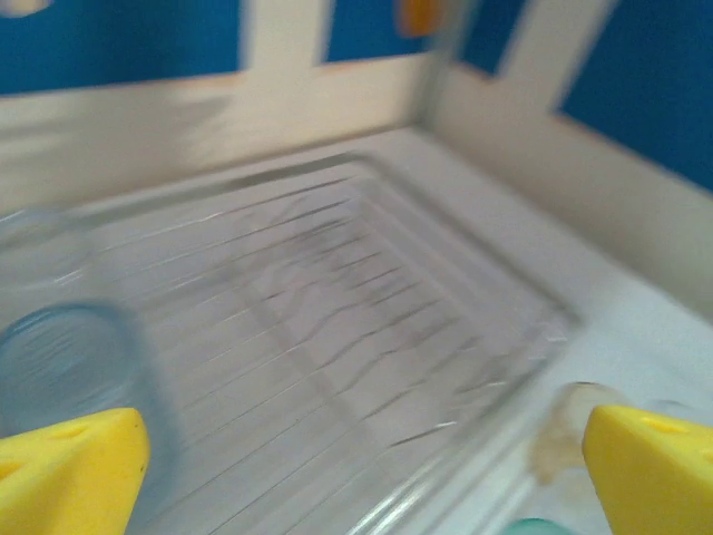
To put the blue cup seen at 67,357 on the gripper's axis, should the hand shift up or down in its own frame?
down

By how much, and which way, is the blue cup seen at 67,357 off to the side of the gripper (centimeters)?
13.9 left

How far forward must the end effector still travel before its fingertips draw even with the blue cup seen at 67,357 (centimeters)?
9.5

